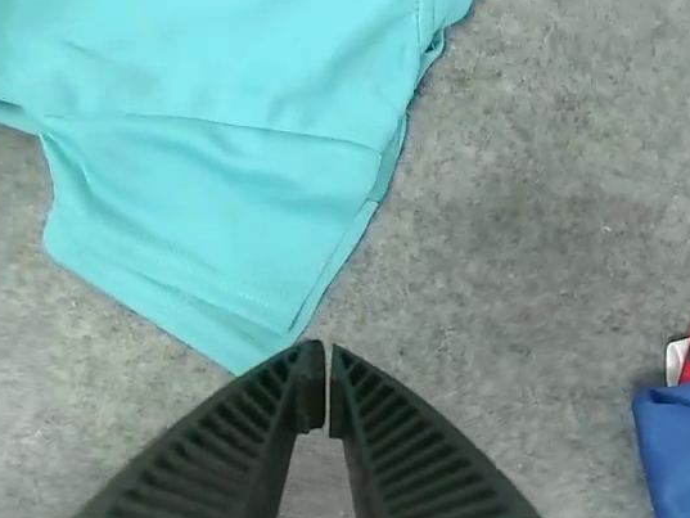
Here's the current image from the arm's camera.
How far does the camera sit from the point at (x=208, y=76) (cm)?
25.6 centimetres

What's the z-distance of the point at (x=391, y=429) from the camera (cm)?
10.4 centimetres

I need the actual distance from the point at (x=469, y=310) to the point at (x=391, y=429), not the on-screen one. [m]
0.180 metres

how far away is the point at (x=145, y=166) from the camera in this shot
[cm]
25.6 centimetres

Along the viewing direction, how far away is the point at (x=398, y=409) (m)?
0.110 metres

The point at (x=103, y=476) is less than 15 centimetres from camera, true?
No

